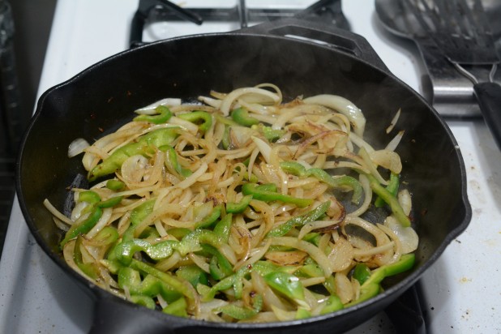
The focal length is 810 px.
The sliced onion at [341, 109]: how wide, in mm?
11
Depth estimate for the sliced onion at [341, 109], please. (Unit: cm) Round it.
61
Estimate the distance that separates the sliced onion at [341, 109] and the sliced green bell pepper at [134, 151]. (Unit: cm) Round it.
16
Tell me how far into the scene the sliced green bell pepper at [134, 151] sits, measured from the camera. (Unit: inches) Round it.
22
